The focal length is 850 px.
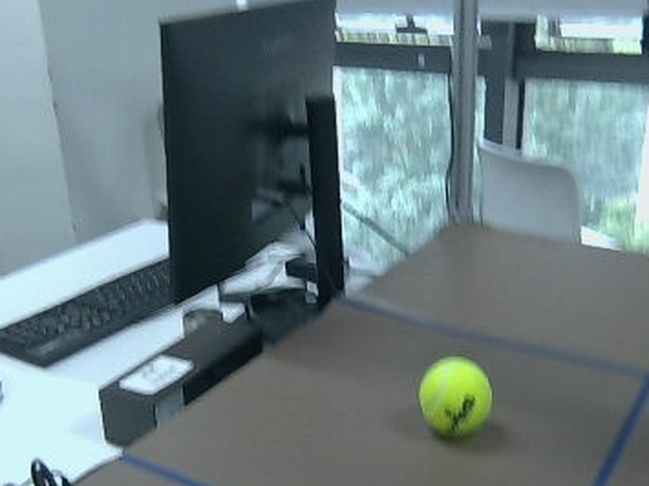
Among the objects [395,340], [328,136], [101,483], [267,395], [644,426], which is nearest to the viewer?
[101,483]

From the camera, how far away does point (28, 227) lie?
235.9cm

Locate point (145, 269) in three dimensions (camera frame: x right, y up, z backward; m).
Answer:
(-0.299, -0.045, -1.430)

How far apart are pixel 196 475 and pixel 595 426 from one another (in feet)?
1.246

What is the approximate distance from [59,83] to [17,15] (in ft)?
0.592

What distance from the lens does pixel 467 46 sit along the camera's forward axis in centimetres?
128.3

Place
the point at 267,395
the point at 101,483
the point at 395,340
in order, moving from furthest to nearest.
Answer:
the point at 395,340
the point at 267,395
the point at 101,483

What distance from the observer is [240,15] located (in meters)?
1.040

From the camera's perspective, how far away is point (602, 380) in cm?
88.3

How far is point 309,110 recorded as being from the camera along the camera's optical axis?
1146 millimetres

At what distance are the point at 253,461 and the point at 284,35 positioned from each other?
62.6 cm

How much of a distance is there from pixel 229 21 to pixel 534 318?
0.508 m

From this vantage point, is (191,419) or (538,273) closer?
(191,419)

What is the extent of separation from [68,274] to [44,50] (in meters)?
0.889

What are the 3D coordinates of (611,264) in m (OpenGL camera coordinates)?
(0.411, -0.030, -1.207)

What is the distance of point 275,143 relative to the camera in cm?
117.1

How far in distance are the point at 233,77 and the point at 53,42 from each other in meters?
1.282

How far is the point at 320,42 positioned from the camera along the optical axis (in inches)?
50.82

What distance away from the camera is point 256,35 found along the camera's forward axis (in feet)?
3.562

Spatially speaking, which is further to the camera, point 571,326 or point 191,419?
point 571,326

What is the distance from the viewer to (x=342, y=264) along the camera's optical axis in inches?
47.26

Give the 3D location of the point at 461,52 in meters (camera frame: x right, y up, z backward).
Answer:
(0.204, 0.282, -1.286)

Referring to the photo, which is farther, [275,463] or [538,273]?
[538,273]
